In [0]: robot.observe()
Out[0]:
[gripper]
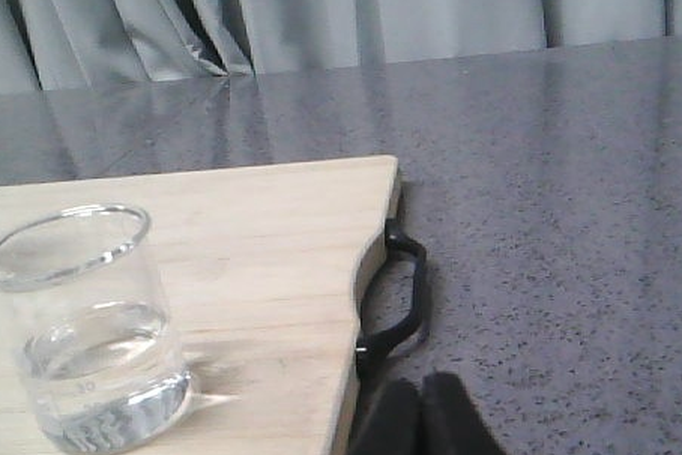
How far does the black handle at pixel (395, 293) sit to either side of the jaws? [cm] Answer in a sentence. With respect to the gripper tips, the lateral displacement of the black handle at pixel (395, 293) is 1.2cm left.
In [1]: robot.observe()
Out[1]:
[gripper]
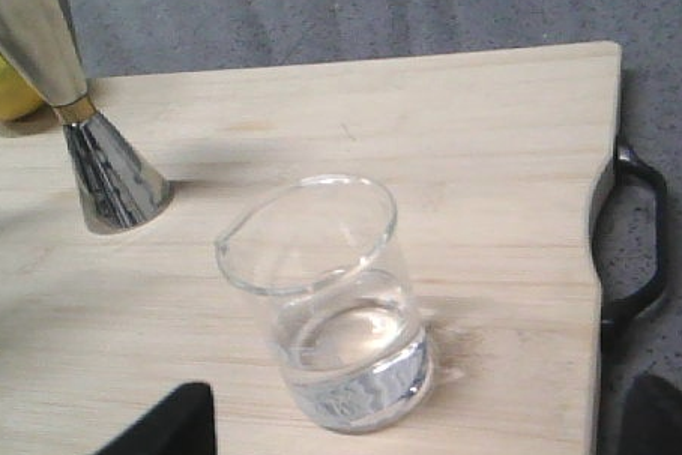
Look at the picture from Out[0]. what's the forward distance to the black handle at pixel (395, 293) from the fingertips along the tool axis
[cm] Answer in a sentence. The approach depth from the fingertips to the black handle at pixel (395, 293) is about 18.8cm.
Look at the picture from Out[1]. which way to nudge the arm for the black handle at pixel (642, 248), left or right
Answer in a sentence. The side of the gripper that the black handle at pixel (642, 248) is on is the right.
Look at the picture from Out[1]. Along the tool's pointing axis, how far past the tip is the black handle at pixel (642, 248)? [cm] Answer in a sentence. The forward offset of the black handle at pixel (642, 248) from the gripper's fingertips along the tool axis is 15.6cm.
